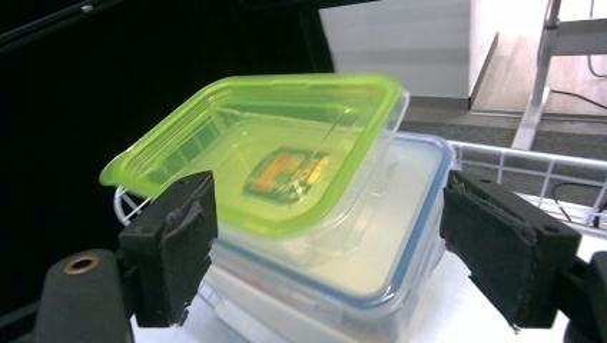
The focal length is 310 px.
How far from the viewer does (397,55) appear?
1.634 metres

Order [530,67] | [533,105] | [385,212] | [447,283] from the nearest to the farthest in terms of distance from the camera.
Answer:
[385,212]
[447,283]
[533,105]
[530,67]

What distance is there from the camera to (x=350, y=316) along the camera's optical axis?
143mm

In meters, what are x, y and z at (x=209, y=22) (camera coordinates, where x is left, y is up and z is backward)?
(0.372, 0.596, -1.238)

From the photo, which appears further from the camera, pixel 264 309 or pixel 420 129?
pixel 420 129

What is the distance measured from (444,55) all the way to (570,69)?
0.693m

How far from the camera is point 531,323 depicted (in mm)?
68

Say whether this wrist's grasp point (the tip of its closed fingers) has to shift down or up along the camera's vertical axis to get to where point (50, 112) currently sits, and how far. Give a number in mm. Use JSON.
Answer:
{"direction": "up", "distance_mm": 179}

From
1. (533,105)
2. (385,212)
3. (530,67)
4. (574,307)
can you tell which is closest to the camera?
(574,307)

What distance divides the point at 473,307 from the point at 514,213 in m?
0.139

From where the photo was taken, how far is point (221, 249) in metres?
0.187

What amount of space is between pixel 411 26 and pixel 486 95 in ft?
1.818

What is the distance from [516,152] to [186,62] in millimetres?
1236

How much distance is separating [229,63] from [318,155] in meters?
1.269

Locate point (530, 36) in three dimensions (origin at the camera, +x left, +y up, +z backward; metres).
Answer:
(-1.414, 0.839, -1.919)

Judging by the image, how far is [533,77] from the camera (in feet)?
5.363

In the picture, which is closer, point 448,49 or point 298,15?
point 298,15

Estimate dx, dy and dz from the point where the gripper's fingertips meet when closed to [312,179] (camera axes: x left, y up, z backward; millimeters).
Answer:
(3, 1, -86)

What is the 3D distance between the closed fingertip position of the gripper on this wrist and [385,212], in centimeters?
6.8

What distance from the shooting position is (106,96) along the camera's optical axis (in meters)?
1.005

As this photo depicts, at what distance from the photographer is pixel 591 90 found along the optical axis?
1.447 meters

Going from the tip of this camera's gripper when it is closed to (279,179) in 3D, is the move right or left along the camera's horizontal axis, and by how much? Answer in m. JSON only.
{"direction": "left", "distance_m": 0.024}

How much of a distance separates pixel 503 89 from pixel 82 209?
1.965 metres

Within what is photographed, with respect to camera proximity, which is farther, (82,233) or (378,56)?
(378,56)

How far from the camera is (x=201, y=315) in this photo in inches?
18.16

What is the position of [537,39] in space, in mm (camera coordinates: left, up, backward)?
(-1429, 805, -1881)

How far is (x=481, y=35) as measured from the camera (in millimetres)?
1591
